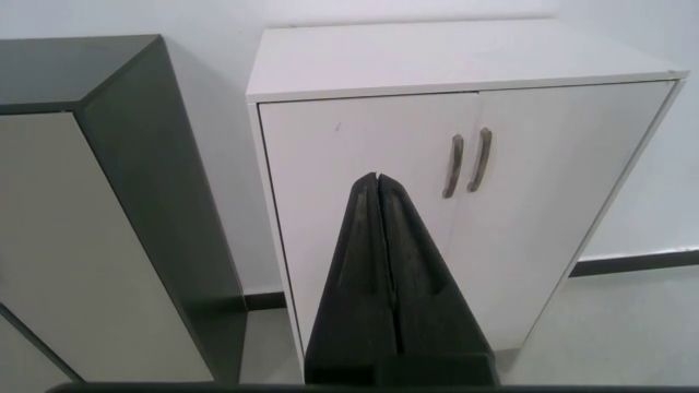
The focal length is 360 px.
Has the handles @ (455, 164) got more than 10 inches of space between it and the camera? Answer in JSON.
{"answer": true}
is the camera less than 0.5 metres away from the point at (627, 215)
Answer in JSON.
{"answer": false}
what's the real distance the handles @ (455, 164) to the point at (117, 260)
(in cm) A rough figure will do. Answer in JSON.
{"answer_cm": 44}
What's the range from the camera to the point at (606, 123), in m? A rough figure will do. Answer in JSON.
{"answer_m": 0.41}
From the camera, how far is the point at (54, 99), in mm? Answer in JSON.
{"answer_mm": 341}
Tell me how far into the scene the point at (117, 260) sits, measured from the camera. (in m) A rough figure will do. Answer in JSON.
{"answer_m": 0.47}
